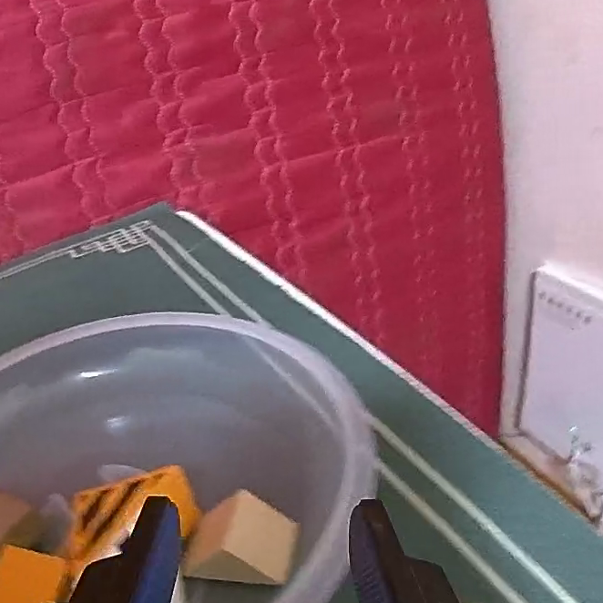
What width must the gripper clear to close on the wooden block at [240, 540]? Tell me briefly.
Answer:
Width-wise, the wooden block at [240, 540] comes in at 3.6 cm.
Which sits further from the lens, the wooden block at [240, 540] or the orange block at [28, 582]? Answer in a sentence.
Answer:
When the orange block at [28, 582] and the wooden block at [240, 540] are compared by camera distance, the farther is the wooden block.
